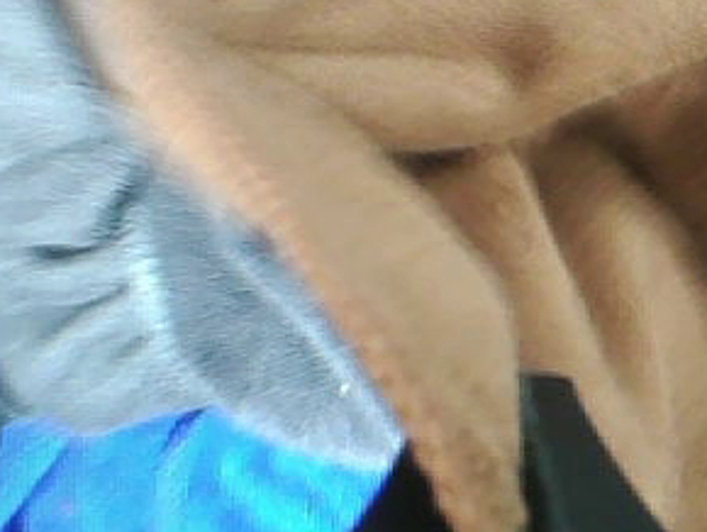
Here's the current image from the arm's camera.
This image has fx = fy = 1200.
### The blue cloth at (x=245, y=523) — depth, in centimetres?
About 28.4 centimetres.

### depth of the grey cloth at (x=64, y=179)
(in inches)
About 10.4 inches.

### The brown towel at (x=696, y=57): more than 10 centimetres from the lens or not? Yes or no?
Yes.

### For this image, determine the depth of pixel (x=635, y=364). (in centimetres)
About 22.1 centimetres.

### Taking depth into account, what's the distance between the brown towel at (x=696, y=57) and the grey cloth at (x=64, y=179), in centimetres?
About 13.5 centimetres.

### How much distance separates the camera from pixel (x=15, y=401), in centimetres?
About 30.3 centimetres.

